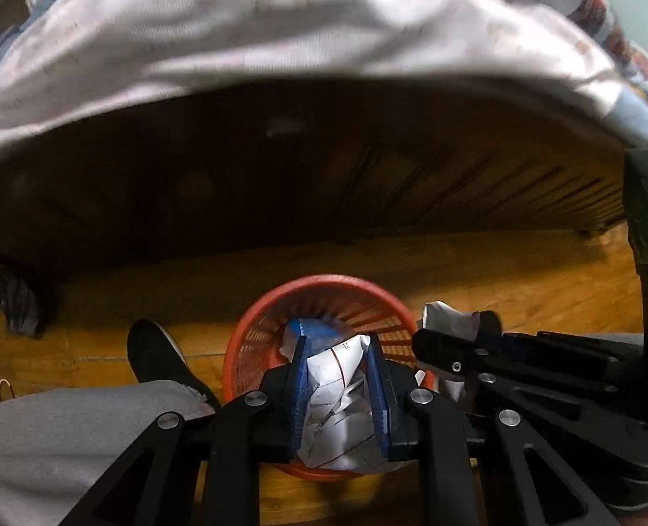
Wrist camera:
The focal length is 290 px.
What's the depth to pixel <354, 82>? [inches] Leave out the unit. 5.8
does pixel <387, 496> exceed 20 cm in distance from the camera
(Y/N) Y.
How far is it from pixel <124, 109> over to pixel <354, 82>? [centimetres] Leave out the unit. 14.3
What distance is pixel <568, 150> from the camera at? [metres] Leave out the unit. 0.222
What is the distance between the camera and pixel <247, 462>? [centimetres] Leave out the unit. 5.3
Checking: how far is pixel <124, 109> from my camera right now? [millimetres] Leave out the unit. 128
